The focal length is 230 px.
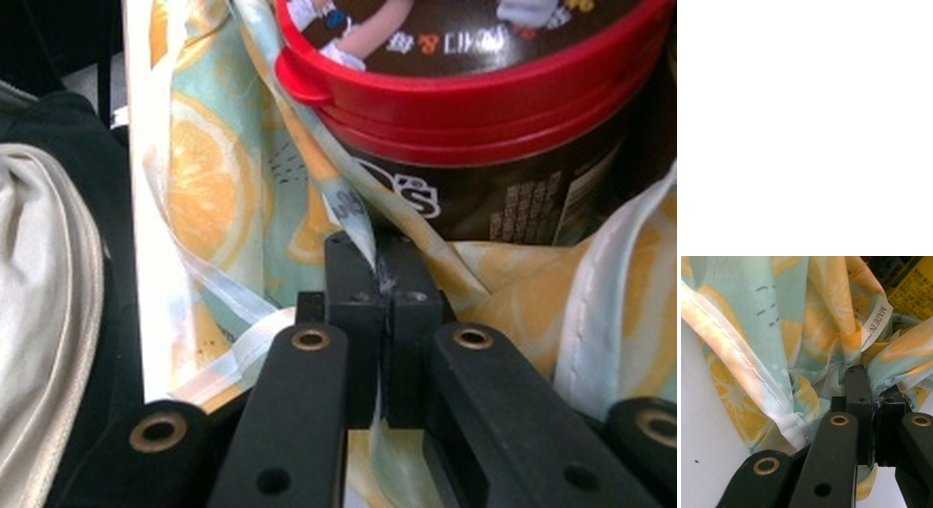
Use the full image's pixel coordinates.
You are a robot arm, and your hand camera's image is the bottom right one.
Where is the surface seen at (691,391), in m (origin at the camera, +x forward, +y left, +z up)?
(0.115, 0.053, -0.005)

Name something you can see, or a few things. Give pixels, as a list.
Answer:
- fabric (778, 335)

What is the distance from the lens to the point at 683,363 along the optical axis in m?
0.119

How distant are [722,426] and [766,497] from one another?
0.069m

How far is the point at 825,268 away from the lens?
9.5cm

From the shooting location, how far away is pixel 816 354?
0.333 feet

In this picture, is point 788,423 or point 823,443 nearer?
point 823,443

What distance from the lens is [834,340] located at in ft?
0.327

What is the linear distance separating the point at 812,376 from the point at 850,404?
0.032 meters

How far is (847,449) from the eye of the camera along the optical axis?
59 millimetres

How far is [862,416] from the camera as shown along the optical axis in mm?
76

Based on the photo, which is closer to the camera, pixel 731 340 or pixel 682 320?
pixel 731 340

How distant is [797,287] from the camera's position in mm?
95

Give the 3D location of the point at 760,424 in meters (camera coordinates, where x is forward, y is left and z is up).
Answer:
(0.095, 0.018, -0.017)

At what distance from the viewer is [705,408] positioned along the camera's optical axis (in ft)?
0.373

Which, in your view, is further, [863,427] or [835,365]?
[835,365]

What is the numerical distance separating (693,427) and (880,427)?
82mm

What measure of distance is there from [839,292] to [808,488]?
77mm
